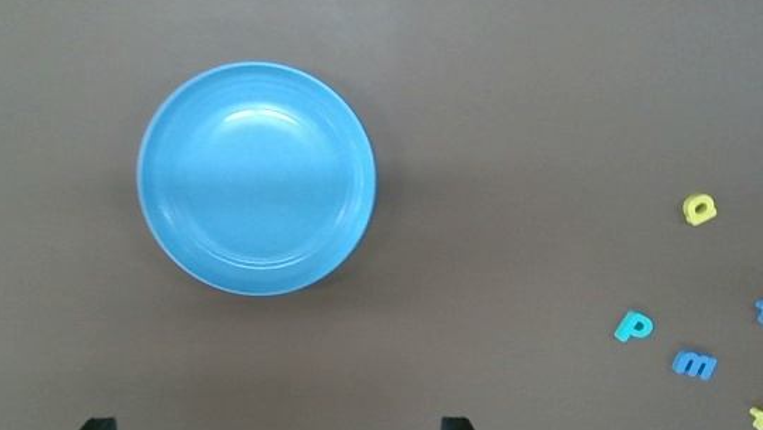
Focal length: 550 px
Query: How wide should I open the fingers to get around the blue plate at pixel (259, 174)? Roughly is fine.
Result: 197 millimeters
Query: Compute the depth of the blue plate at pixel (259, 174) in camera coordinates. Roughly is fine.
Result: 474 millimeters
